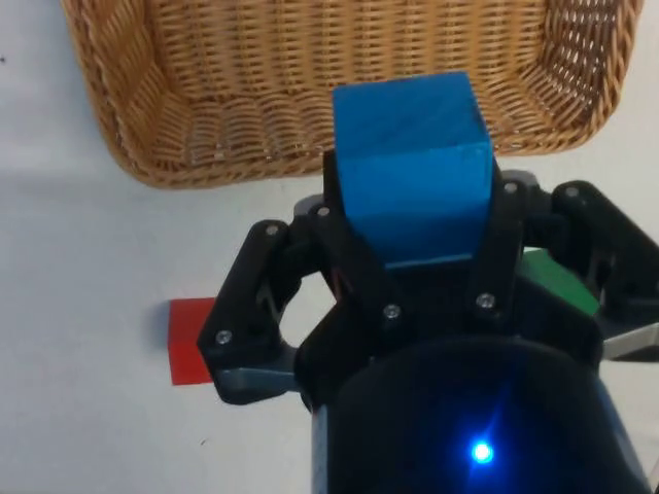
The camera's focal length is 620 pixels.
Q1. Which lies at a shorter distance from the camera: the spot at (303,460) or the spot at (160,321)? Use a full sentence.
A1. Between the spot at (303,460) and the spot at (160,321), the lens is nearest to the spot at (160,321).

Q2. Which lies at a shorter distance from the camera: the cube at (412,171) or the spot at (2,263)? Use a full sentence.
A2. Between the cube at (412,171) and the spot at (2,263), the lens is nearest to the cube at (412,171).

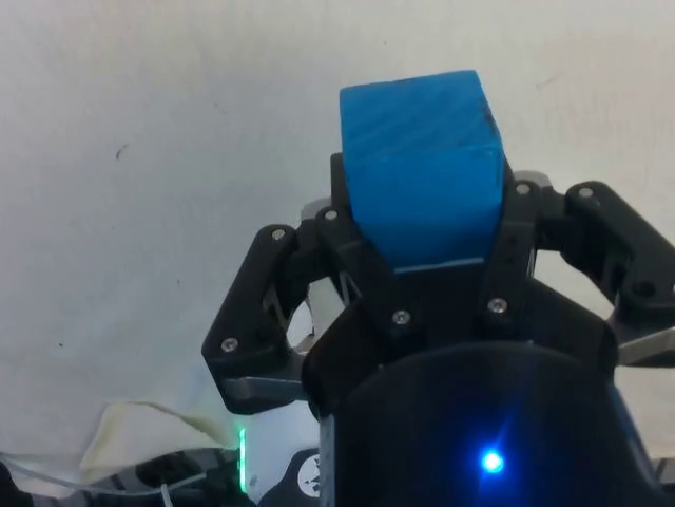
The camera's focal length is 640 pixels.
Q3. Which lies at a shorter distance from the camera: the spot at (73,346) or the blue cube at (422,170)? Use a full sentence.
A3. Between the spot at (73,346) and the blue cube at (422,170), the lens is nearest to the blue cube at (422,170).

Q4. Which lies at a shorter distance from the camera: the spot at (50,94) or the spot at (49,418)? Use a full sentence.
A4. Between the spot at (50,94) and the spot at (49,418), the lens is nearest to the spot at (50,94).

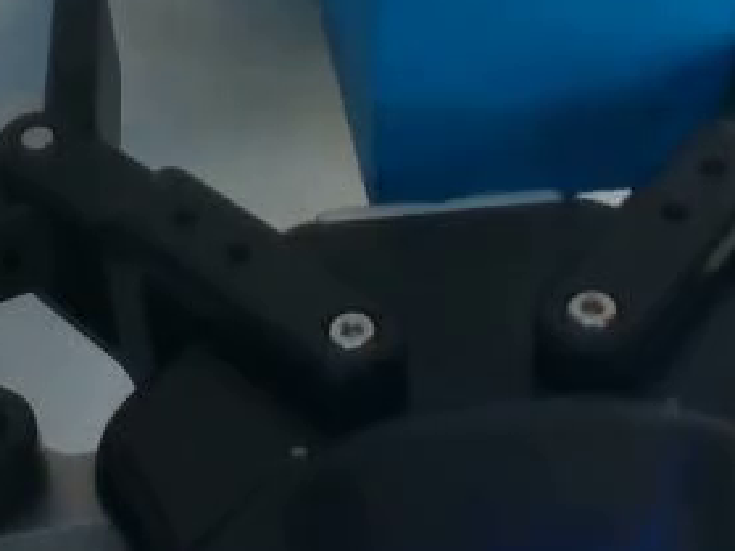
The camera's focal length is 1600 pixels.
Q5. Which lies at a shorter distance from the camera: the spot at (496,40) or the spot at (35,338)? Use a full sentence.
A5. Between the spot at (496,40) and the spot at (35,338), the lens is nearest to the spot at (496,40).

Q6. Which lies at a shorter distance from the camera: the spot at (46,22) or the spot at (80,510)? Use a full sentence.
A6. Between the spot at (46,22) and the spot at (80,510), the lens is nearest to the spot at (80,510).

